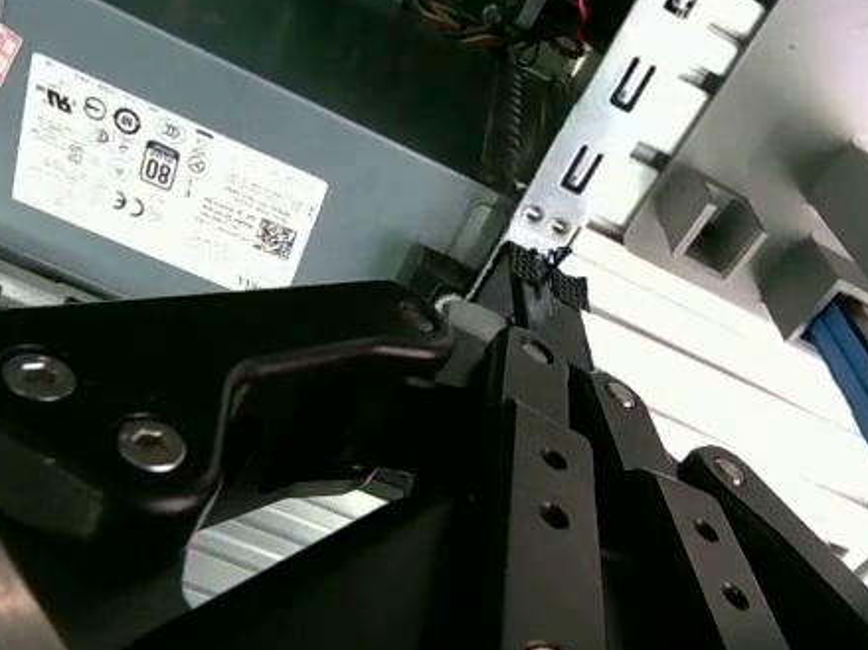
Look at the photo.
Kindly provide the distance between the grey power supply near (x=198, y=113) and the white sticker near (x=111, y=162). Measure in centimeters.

Approximately 2.9 centimeters

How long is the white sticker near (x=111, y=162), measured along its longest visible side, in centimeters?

Approximately 7.7 centimeters

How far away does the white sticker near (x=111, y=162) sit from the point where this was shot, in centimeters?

Approximately 20.3 centimeters

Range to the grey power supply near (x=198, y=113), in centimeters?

Approximately 19.5 centimeters

